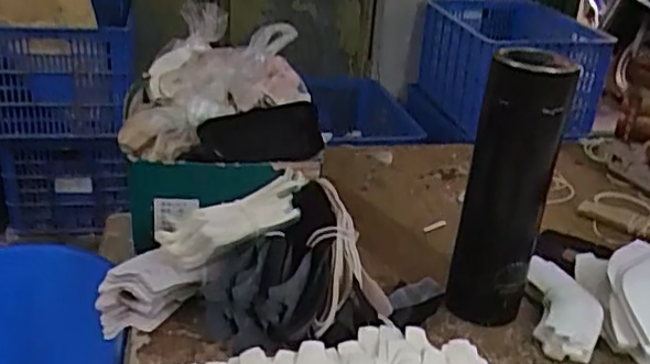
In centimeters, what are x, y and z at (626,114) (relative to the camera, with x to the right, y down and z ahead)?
(38.7, -8.6, 89.6)

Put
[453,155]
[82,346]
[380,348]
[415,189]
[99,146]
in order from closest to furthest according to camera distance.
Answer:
[380,348]
[82,346]
[415,189]
[453,155]
[99,146]

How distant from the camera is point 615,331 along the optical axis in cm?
57.3

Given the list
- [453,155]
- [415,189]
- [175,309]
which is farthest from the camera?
[453,155]

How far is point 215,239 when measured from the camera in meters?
0.544

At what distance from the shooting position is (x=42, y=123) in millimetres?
1718

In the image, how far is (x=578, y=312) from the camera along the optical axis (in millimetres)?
580

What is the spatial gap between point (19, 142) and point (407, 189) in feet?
4.168

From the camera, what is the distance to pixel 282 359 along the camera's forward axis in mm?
436

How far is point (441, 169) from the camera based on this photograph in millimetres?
903

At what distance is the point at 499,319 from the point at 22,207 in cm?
163.5

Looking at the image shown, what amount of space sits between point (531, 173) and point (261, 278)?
238mm

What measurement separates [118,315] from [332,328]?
0.170 meters

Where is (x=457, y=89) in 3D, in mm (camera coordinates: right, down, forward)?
(557, -388, 2908)

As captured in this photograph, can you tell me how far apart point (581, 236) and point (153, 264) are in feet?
1.562

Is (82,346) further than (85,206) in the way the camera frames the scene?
No

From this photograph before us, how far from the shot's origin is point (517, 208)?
0.582 meters

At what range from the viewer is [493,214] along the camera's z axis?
58.9 cm

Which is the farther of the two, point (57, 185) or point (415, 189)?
point (57, 185)

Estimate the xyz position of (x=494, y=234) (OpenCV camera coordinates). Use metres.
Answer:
(0.145, 0.045, 0.595)

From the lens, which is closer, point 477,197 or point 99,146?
point 477,197

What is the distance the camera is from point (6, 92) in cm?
167.1

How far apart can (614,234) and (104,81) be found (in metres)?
1.290
